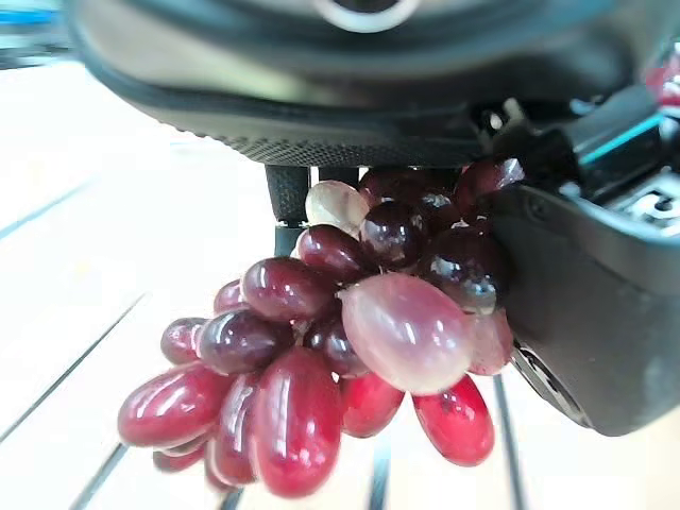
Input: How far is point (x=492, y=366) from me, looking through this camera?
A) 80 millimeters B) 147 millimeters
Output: A) 80 millimeters
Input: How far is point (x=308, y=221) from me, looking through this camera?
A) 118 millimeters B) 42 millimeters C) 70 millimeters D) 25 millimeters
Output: A) 118 millimeters
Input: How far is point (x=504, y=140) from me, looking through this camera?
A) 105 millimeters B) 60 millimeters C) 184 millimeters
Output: B) 60 millimeters
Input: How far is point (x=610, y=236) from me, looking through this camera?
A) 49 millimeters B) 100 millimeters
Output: A) 49 millimeters
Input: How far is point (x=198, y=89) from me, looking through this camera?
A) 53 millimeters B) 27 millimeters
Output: A) 53 millimeters
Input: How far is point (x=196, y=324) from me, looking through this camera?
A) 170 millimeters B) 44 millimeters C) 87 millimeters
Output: C) 87 millimeters
